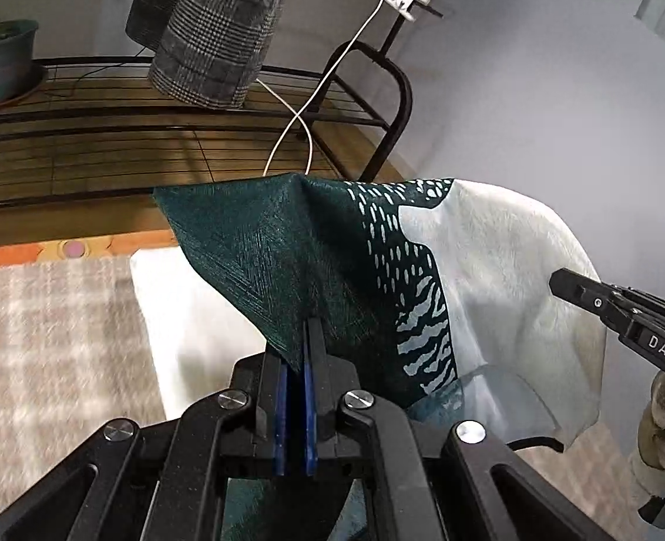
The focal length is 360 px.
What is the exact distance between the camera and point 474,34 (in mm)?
863

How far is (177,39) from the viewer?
0.343 metres

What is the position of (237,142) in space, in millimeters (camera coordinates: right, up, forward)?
(-269, 369, 972)

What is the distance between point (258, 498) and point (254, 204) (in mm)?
108

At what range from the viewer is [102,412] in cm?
16.7

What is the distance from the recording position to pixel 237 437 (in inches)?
2.90

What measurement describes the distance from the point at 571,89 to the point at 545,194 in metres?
0.299

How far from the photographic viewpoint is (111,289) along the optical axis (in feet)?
0.702

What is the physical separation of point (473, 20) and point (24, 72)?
115.0 cm

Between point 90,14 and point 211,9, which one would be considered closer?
point 211,9

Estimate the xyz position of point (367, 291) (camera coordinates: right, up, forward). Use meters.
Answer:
(0.014, -0.009, 0.149)

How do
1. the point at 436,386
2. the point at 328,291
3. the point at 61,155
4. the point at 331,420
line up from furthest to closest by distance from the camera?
the point at 61,155
the point at 436,386
the point at 328,291
the point at 331,420

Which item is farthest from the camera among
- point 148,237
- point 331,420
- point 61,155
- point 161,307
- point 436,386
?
point 61,155

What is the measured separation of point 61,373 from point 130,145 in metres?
0.797

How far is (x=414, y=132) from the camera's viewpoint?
3.652 feet

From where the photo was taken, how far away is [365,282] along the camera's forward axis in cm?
14.8

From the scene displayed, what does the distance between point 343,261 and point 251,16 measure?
0.337 metres

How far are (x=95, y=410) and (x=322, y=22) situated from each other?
1.319 metres

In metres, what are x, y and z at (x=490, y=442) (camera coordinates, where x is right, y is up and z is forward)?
(0.036, -0.039, 0.070)

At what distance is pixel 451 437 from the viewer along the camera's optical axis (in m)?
0.073

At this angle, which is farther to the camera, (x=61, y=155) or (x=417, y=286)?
(x=61, y=155)

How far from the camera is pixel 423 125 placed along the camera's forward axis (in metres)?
1.080

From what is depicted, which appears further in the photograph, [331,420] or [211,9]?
[211,9]
